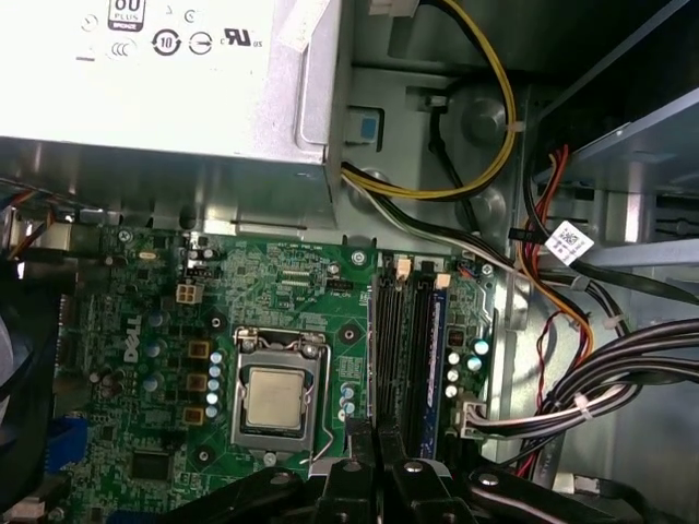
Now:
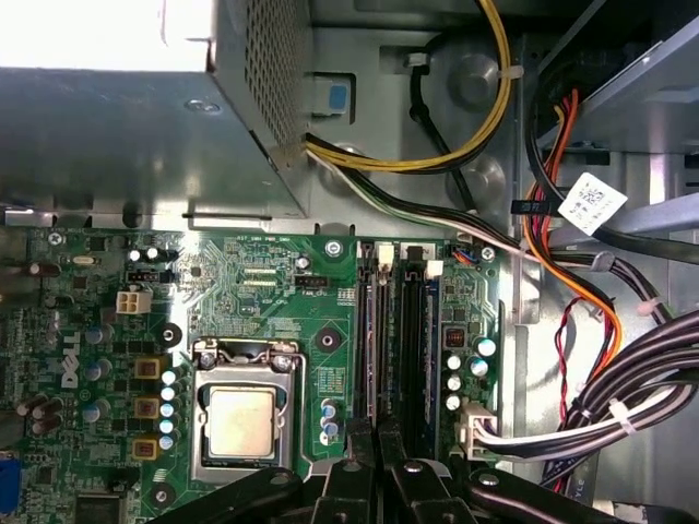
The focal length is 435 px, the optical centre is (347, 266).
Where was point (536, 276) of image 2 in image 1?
[526, 290]
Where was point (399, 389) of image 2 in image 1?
[407, 377]
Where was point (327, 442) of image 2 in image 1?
[344, 419]
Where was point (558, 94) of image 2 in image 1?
[553, 146]
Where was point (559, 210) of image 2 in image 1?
[545, 244]
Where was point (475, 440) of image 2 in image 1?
[467, 422]
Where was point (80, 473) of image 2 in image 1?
[136, 433]
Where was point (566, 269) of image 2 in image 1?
[550, 287]
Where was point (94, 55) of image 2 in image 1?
[251, 149]
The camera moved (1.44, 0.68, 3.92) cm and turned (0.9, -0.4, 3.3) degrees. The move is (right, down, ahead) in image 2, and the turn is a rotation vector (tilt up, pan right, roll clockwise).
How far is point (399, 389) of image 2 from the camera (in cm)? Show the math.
Same point in image 1: (407, 377)
Lens distortion: small
Without the rotation = (407, 377) rotated by (-0.9, 0.4, -3.3) degrees = (417, 381)
Parallax in x = 417 - 399 = 18 px
Pixels from centre = 417 - 347 = 70 px
Depth = (focal length · move right - pixels from centre · move ahead) / parallax = (435 · 1.44 - 70 · 3.92) / 18 = (626.4 - 274.4) / 18 = 352 / 18 = 19.6 cm
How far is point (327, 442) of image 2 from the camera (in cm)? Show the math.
Same point in image 1: (344, 419)
Lens distortion: small
Without the rotation = (344, 419) rotated by (-0.9, 0.4, -3.3) degrees = (356, 427)
Parallax in x = 356 - 327 = 29 px
Pixels from centre = 356 - 347 = 9 px
Depth = (focal length · move right - pixels from centre · move ahead) / parallax = (435 · 1.44 - 9 · 3.92) / 29 = (626.4 - 35.28) / 29 = 591.12 / 29 = 20.4 cm
